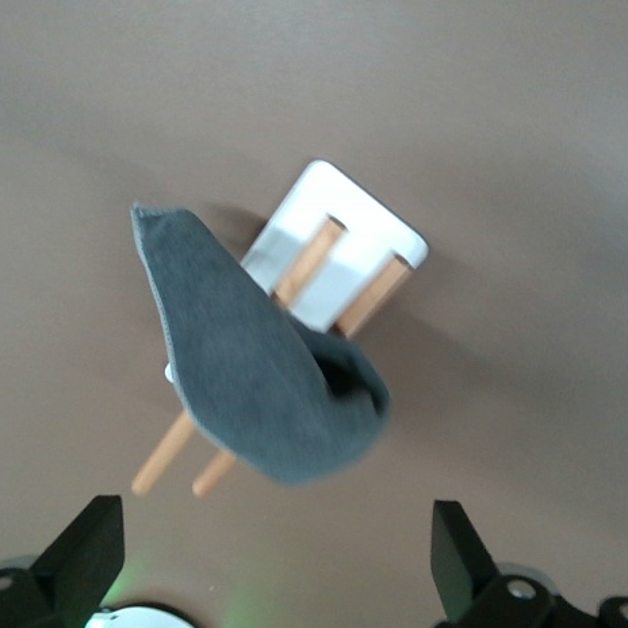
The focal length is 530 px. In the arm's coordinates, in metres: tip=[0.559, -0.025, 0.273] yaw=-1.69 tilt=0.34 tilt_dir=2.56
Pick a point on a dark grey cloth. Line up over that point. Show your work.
Dark grey cloth: at (287, 395)
Spot straight below the gripper: (334, 339)
Offset right in the image ~ -0.014 m
Offset up in the image ~ -0.002 m
Image right, in the arm's axes = (cos(yaw), sin(yaw)) = (cos(-1.69), sin(-1.69)) = (-0.119, -0.993)
Image up, in the arm's axes = (-sin(yaw), cos(yaw)) = (0.993, -0.119)
Move = offset right * image right + offset up * image up = -0.014 * (-0.119, -0.993) + (-0.002) * (0.993, -0.119) = (0.000, 0.014) m
Target = tip + move = (0.559, -0.025) + (0.000, 0.014) = (0.559, -0.011) m
Distance to move = sqrt(0.000**2 + 0.014**2) = 0.014 m
Lined up to begin with (within 0.02 m)? 0.014 < 0.02, so yes
